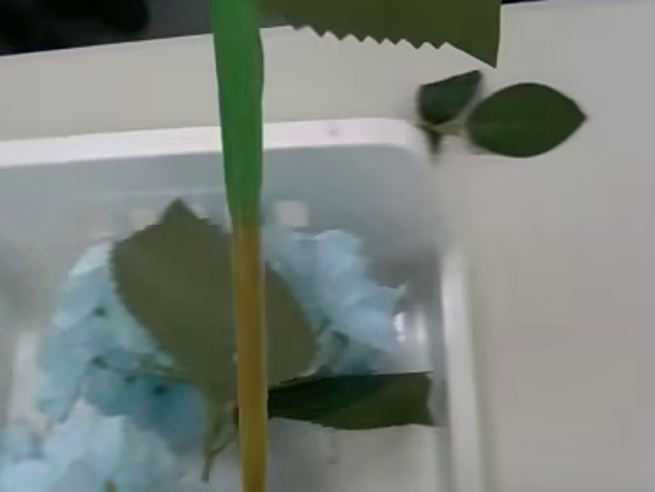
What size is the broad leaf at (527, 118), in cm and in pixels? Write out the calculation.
Actual span ~ 6.5 cm
Edge pixels: (476, 145), (568, 98)
Span in the image = sqrt((568 - 476)**2 + (145 - 98)**2) = 103 px
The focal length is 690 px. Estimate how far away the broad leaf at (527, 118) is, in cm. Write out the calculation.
Depth = focal length * actual span / span in the image = 690 * 6.5 / 103 = 43.5 cm
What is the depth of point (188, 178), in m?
0.32
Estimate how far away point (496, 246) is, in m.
0.40
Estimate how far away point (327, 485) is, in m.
0.36
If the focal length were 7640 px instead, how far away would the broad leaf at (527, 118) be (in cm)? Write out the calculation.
Depth = focal length * actual span / span in the image = 7640 * 6.5 / 103 = 482.1 cm
